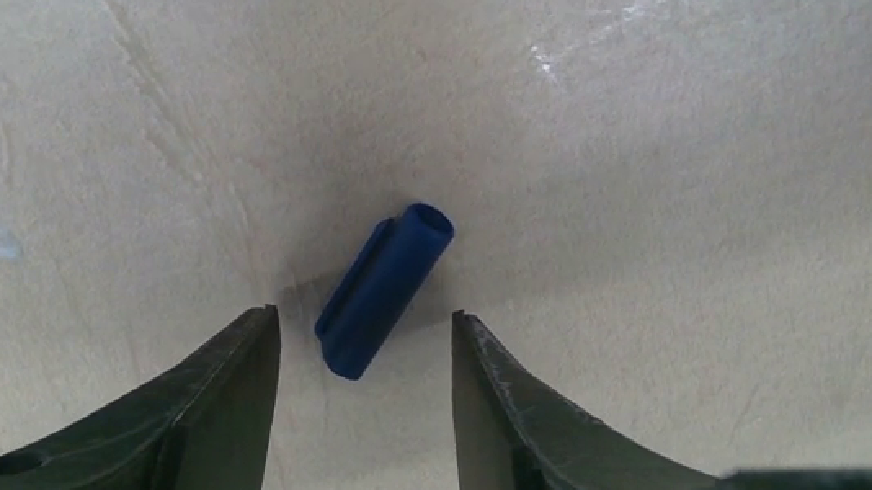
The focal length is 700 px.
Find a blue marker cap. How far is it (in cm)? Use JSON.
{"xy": [382, 289], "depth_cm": 14.8}
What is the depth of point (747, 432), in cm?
17.8
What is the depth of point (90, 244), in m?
0.149
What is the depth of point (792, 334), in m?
0.162
